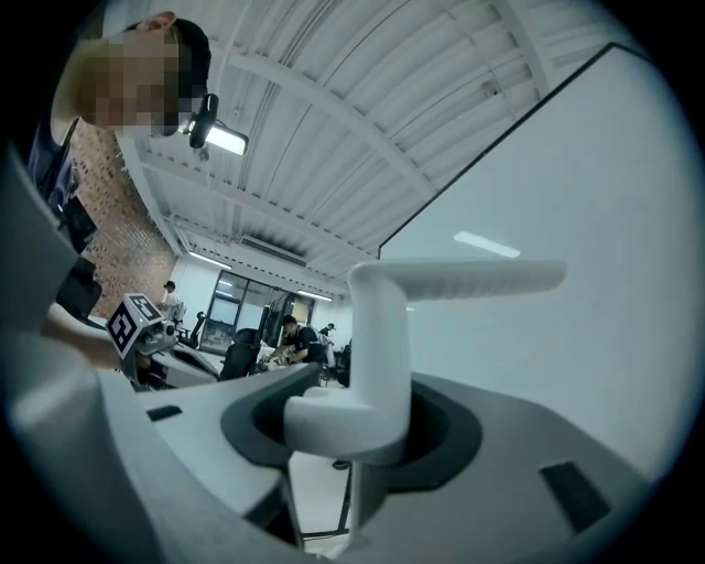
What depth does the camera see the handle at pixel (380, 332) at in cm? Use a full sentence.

Relative to the camera, the handle at pixel (380, 332) sits at a depth of 6 centimetres.

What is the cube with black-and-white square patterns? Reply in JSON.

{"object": "fiducial marker cube"}

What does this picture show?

A fisheye view from a gripper shows a white, L-shaped part with a ridged arm in front of a large white panel, in a room with several people.

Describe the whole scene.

A wide fisheye camera looks across a room with a white ribbed ceiling, bright lights and a brick wall. A person with a blurred face and a dark cap leans in at the upper left, near a device carrying a patterned cube, while other people are in the background. A white part with a ridged arm stands in the foreground, with a large white panel on the right.

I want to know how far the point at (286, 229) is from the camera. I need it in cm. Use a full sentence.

In camera coordinates, the point at (286, 229) has a depth of 290 centimetres.

